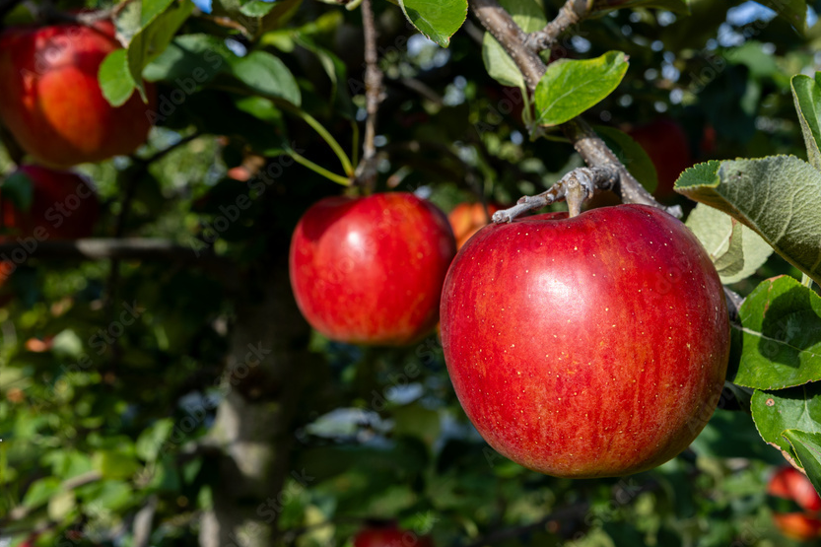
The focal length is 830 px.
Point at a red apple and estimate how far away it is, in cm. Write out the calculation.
Location: (585, 338)
Opposite edges: (442, 322), (727, 354)
Size in pixels = √((727 − 442)² + (354 − 322)²) = 287 px
True size ≈ 8.9 cm
Depth = focal length × true size / size in pixels = 830 × 8.9 / 287 = 25.7 cm
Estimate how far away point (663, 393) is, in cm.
25.3
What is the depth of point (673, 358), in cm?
25.1
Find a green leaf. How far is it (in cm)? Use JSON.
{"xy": [782, 209], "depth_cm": 22.5}
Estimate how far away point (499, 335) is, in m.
0.257
